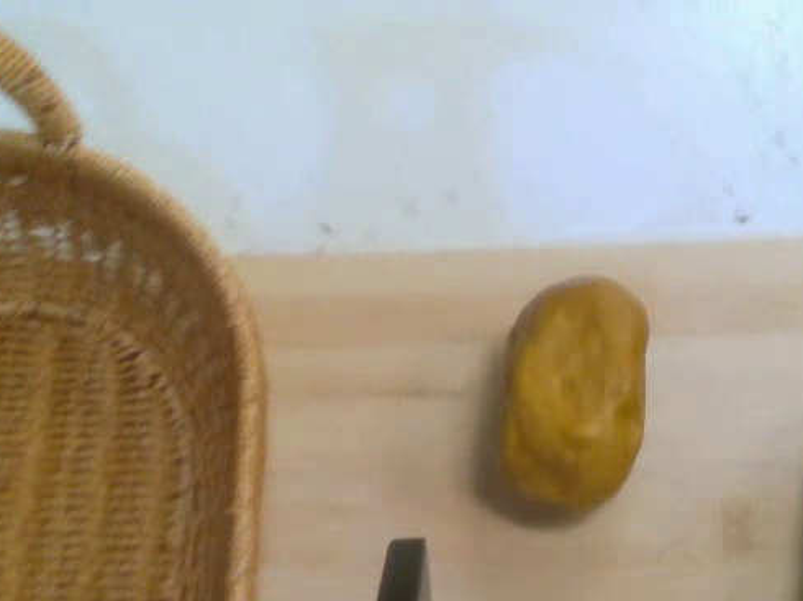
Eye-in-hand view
A gripper closing on the potato needs an opening of about 5 centimeters.
From one end to the other, the potato is roughly 10 centimeters.
The camera is separated from the potato by 38 centimeters.
